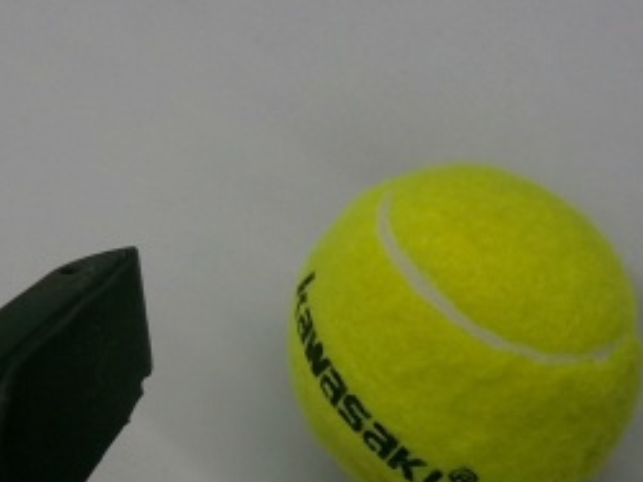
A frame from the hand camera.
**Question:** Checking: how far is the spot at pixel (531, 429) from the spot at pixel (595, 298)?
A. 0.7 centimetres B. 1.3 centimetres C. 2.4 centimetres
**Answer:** C.

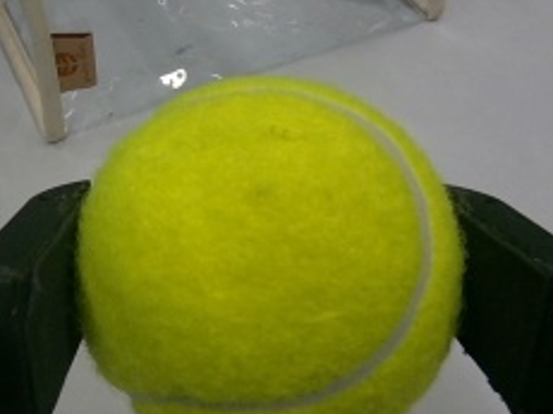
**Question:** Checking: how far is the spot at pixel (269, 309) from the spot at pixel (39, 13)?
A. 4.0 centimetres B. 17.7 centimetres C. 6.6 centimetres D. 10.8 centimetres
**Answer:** B.

